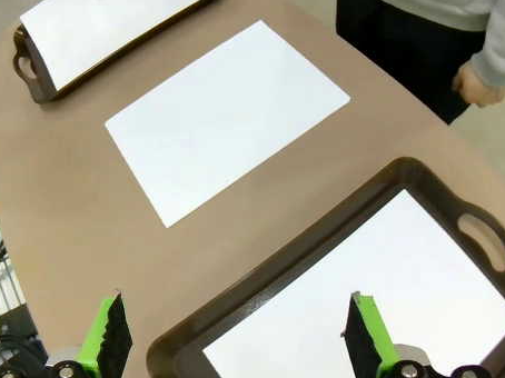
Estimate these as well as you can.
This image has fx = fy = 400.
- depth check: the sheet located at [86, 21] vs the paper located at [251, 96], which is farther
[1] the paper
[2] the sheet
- 2
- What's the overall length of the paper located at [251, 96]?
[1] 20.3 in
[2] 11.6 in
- 2
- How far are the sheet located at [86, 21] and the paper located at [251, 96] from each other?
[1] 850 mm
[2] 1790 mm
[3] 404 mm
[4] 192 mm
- 3
